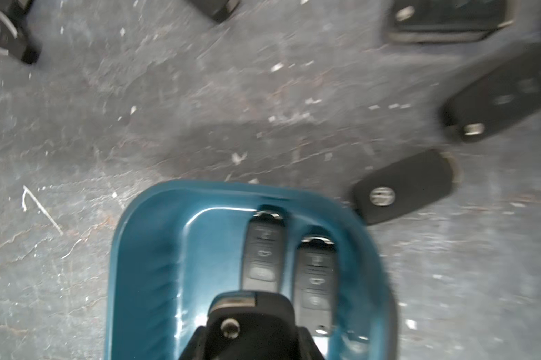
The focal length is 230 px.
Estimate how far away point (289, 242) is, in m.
0.184
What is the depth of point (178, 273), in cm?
20.5
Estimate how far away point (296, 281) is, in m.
0.171
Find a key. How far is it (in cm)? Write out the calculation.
Position in the image: (264, 255)
Edge pixels: (244, 248), (284, 252)
Apparent span = √((284 - 244)² + (252 - 248)²) = 40 px
Physical span ≈ 3.1 cm
Depth = focal length · physical span / apparent span = 230 · 3.1 / 40 = 17.8 cm
